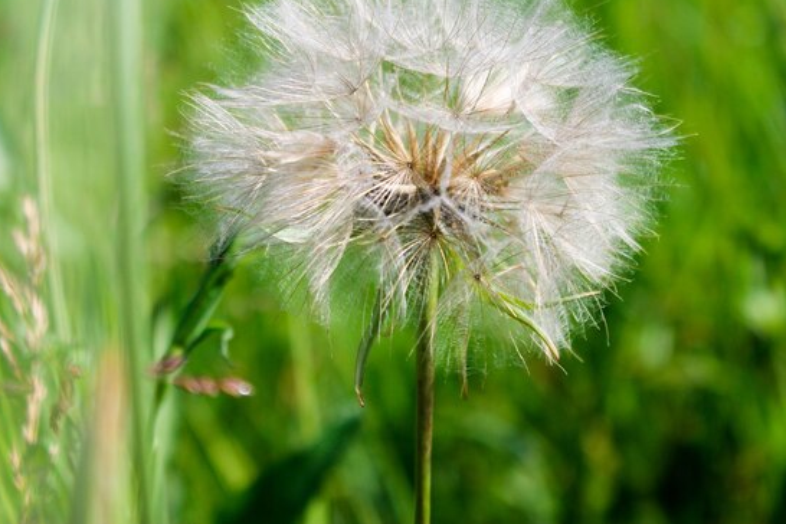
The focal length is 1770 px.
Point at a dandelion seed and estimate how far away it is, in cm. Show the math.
Location: (435, 148)
Edges: (193, 97), (642, 222)
Span in the image = √((642 - 193)² + (222 - 97)²) = 466 px
Real span ≈ 8.0 cm
Distance from the camera = focal length × real span / span in the image = 1770 × 8.0 / 466 = 30.4 cm
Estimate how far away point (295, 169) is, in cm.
29.9
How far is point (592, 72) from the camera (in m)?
0.307
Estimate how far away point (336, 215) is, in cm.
29.4
